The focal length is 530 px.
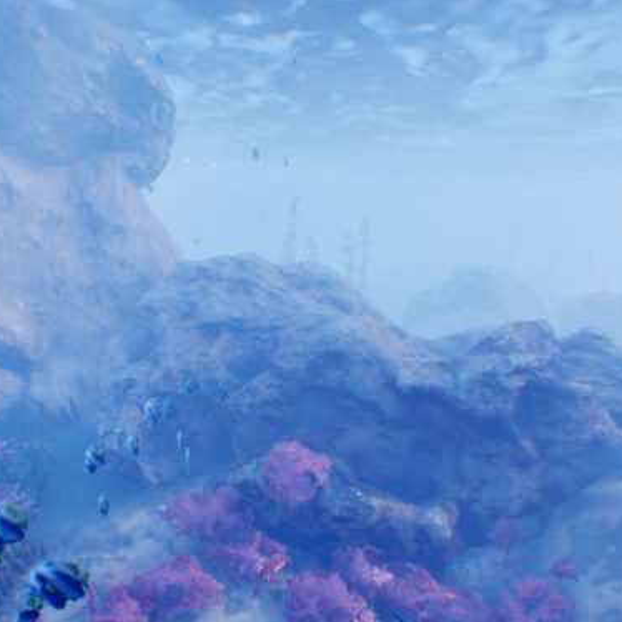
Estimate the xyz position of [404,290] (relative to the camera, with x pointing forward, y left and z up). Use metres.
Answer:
(43.91, -7.28, 1.23)

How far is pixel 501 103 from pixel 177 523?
2754 cm

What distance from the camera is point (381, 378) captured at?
37.2 feet

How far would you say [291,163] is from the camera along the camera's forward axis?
168ft

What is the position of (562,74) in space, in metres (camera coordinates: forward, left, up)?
(24.73, -10.20, 9.39)

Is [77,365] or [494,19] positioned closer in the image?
[77,365]

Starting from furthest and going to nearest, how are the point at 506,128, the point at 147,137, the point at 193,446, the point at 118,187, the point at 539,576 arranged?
the point at 506,128
the point at 147,137
the point at 118,187
the point at 193,446
the point at 539,576

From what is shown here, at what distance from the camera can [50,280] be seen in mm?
15817

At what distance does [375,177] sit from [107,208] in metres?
47.1

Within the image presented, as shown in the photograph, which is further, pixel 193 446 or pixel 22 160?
pixel 22 160

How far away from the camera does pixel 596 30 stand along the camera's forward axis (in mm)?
19995

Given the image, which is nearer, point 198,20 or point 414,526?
point 414,526

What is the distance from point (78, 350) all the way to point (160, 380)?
15.4 feet

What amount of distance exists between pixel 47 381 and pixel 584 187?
239 feet

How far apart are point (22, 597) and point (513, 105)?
30.5m

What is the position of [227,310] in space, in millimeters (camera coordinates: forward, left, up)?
(14302, 2298, -80)

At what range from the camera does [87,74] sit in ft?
55.9

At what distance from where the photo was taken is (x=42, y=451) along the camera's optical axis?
11.9 m

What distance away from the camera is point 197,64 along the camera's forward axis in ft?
74.8

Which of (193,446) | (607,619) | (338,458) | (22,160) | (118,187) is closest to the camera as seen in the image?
(607,619)

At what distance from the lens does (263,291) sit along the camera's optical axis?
15096mm

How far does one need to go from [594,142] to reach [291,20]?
29.8 m

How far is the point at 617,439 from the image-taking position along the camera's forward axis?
33.7 ft
